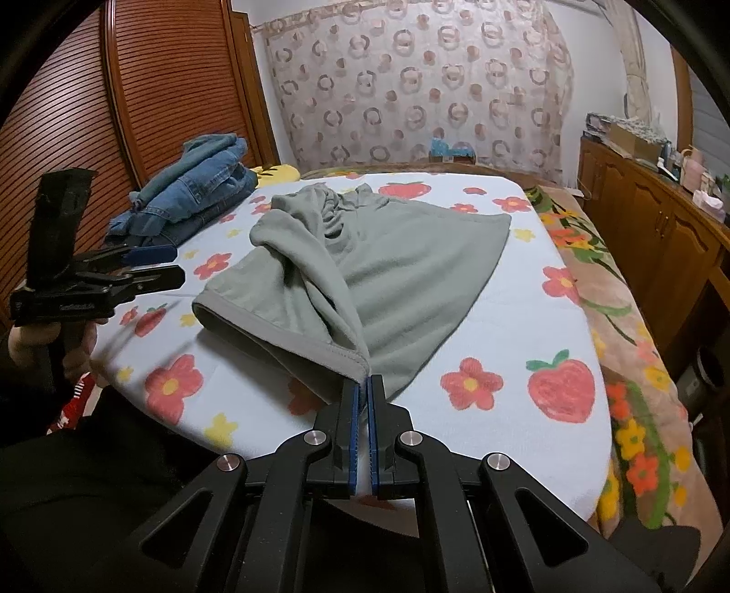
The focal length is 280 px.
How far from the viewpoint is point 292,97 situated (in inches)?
68.86

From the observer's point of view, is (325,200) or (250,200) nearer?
(325,200)

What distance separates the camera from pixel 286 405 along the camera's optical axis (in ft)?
0.558

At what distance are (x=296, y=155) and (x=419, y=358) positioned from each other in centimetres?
248.5

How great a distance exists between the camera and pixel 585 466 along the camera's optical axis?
0.102 m

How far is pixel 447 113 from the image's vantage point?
156.6 centimetres

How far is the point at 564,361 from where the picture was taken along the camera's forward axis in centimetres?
15.3

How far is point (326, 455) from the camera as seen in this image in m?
0.076

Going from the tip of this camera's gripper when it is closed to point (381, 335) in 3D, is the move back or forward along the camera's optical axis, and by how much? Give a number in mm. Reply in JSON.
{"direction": "forward", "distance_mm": 59}

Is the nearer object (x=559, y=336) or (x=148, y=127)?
(x=559, y=336)

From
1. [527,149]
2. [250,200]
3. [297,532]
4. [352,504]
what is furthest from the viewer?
[527,149]

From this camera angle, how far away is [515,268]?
0.231 m

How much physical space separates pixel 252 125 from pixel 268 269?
1394 mm

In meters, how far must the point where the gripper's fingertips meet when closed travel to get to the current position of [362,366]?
0.014

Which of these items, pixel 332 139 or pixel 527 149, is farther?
pixel 332 139

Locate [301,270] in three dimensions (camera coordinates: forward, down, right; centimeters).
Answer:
(21.8, -3.5, -4.7)

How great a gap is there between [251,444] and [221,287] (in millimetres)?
128

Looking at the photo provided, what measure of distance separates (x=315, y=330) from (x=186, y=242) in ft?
1.217

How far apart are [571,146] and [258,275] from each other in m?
2.241

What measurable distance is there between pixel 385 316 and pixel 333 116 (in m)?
2.228

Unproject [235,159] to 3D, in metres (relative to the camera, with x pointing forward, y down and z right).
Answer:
(0.425, -0.282, -0.226)

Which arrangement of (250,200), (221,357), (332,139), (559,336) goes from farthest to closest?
(332,139) → (250,200) → (221,357) → (559,336)

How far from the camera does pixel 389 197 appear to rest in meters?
0.349

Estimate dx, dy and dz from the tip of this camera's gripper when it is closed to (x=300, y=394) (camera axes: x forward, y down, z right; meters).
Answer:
(0.044, 0.012, -0.039)

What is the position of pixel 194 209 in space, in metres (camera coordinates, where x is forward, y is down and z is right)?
(0.386, -0.173, -0.272)

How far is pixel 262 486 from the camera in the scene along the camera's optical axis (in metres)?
0.065

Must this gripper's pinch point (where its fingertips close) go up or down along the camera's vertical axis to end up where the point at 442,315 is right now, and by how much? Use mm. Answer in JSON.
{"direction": "up", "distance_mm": 37}
